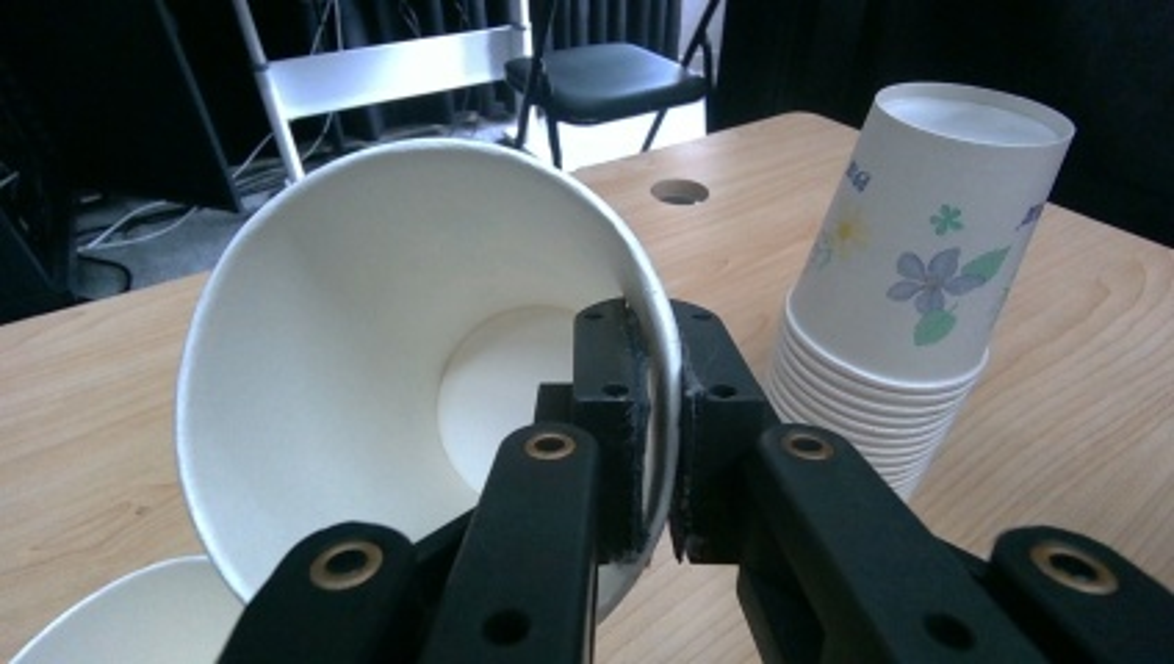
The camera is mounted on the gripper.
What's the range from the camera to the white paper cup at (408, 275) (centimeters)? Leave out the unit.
14.5
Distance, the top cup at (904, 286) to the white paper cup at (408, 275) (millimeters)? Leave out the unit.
144
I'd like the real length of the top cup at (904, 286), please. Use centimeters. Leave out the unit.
9.5
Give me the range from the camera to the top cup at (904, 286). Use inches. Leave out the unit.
7.2
